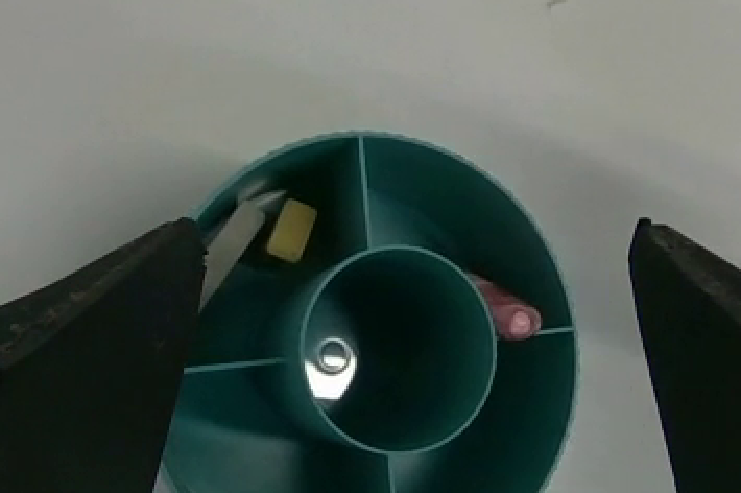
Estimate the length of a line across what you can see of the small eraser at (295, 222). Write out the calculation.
True size ≈ 2.2 cm
Edges: (281, 257), (303, 203)
Size in the image = sqrt((303 - 281)^2 + (257 - 203)^2) = 58 px
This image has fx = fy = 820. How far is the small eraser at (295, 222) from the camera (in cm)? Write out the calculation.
Distance from the camera = focal length * true size / size in the image = 820 * 2.2 / 58 = 31.1 cm
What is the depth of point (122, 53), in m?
0.358
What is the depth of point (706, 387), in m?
0.109
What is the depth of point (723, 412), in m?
0.102
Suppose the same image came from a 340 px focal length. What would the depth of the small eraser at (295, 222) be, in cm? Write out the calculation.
Distance from the camera = focal length * true size / size in the image = 340 * 2.2 / 58 = 12.9 cm
